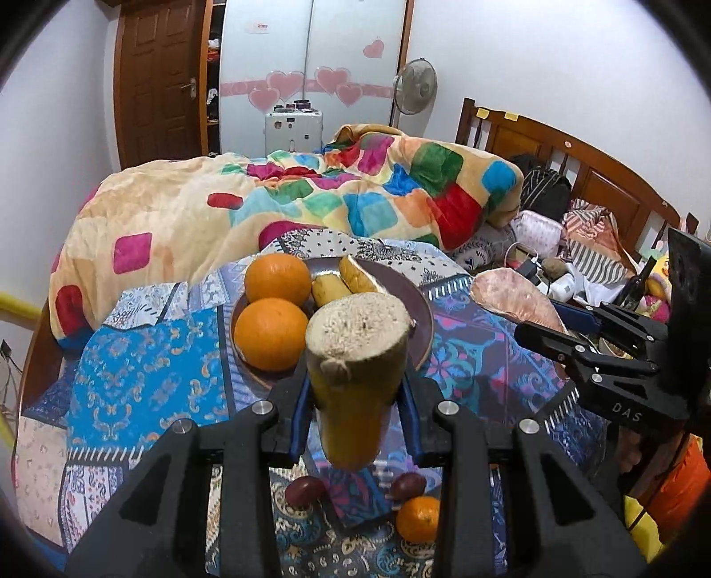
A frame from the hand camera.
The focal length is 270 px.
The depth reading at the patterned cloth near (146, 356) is 207 millimeters.
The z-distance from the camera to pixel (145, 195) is 480 millimeters.
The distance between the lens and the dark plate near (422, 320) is 258 millimeters.
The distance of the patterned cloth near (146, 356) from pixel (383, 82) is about 2303 millimeters.
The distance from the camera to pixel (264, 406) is 74 millimeters.
